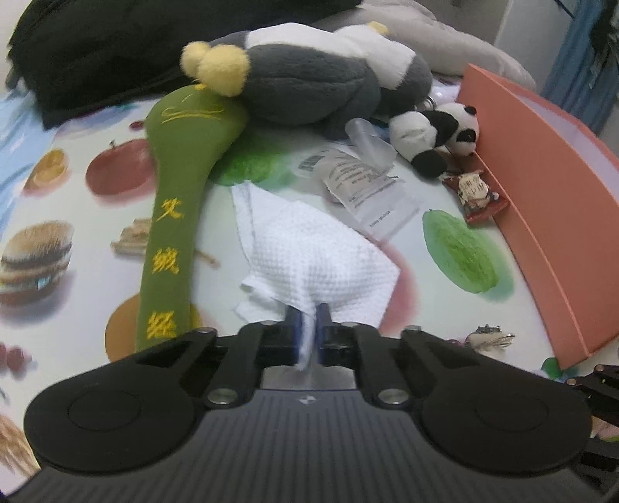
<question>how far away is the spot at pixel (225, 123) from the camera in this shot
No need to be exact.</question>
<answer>23 centimeters</answer>
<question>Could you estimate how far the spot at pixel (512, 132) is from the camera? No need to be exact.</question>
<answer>23 centimeters</answer>
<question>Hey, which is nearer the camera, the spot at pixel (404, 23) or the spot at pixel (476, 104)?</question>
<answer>the spot at pixel (476, 104)</answer>
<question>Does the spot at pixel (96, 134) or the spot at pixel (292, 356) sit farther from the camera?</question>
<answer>the spot at pixel (96, 134)</answer>
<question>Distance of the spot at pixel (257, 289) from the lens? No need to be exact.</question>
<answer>17 centimeters</answer>
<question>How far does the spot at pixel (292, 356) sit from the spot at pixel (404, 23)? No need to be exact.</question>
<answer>63 centimeters</answer>
